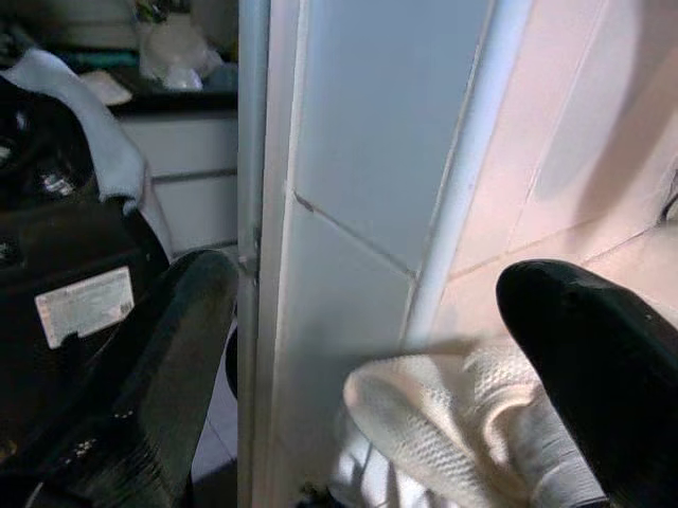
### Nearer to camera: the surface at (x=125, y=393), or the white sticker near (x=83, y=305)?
The surface at (x=125, y=393) is the nearer one.

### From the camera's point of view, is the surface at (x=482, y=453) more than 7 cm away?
yes

